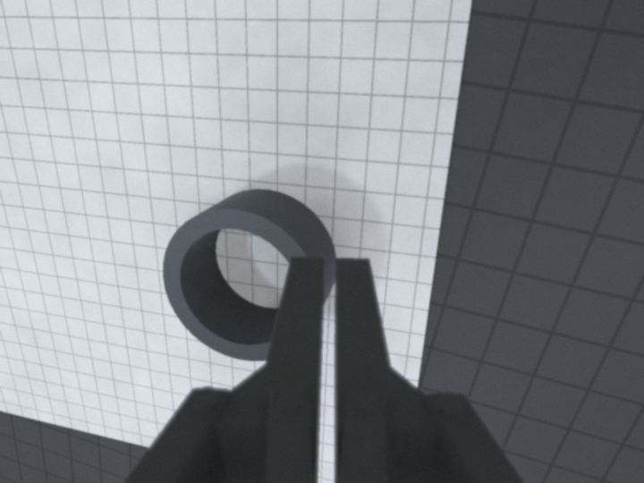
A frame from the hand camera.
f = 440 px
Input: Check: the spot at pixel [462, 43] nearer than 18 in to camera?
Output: yes
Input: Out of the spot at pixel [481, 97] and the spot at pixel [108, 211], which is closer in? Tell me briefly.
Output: The spot at pixel [481, 97] is nearer.
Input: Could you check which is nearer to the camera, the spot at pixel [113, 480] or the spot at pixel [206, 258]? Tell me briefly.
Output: The closer one is the spot at pixel [206, 258].
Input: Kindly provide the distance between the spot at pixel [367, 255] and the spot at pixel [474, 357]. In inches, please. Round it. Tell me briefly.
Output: Straight line: 4 in.
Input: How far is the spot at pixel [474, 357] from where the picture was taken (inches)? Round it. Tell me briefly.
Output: About 11 in from the camera.
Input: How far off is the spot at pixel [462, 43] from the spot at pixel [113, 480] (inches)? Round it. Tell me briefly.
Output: It's about 19 in.
